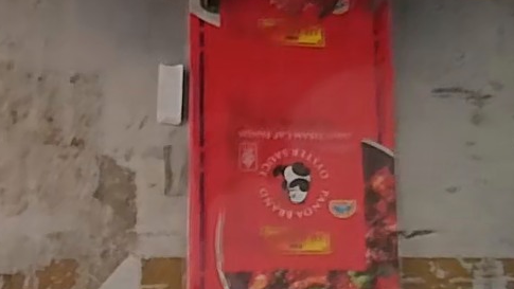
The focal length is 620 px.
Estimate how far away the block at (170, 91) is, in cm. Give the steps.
Endpoints: (171, 64), (170, 125)
Physical size: about 3.0 cm
Apparent size = sqrt((171 - 170)^2 + (125 - 64)^2) = 61 px
Distance = focal length * physical size / apparent size = 620 * 3.0 / 61 = 30.5 cm
